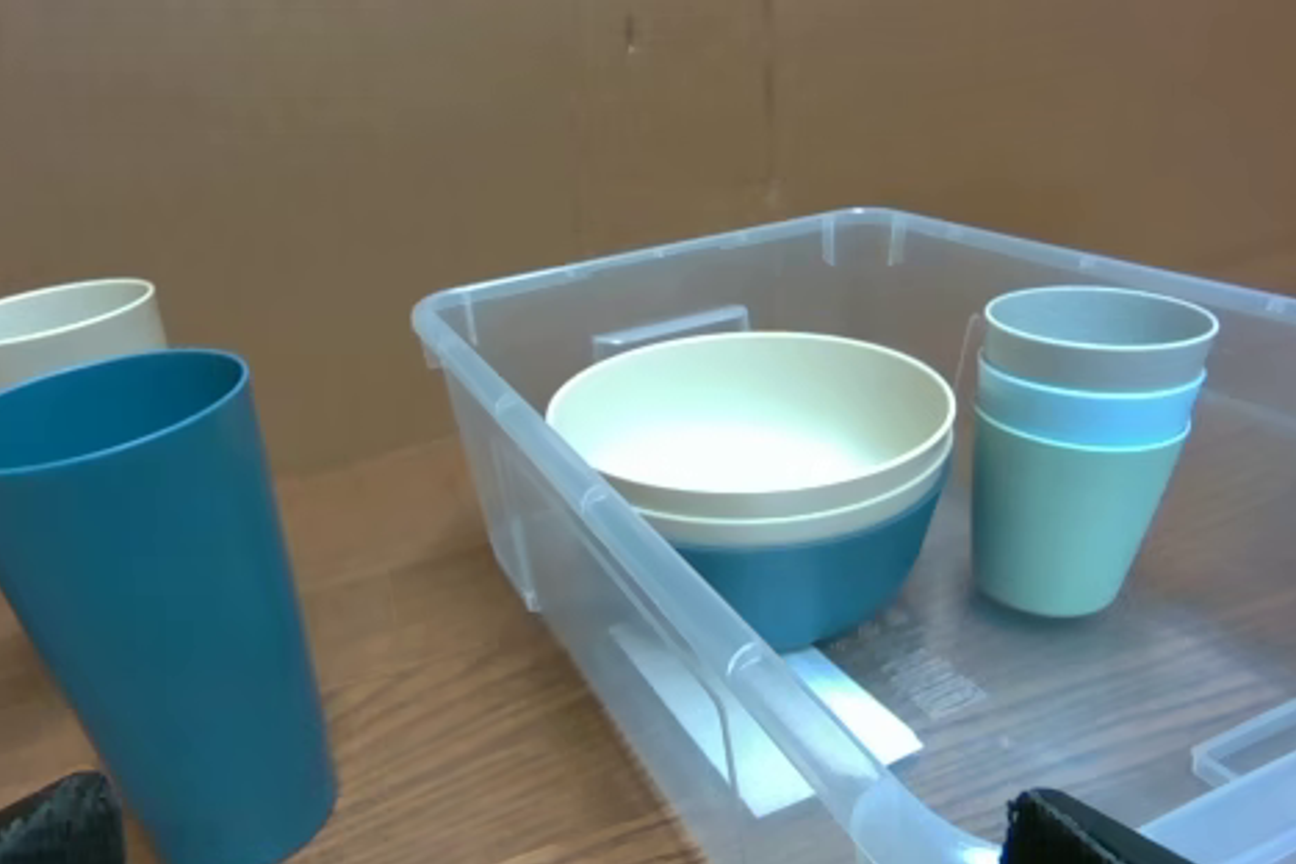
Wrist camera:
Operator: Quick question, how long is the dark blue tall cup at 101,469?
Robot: 17.8 cm
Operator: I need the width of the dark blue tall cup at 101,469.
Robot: 7.6 cm
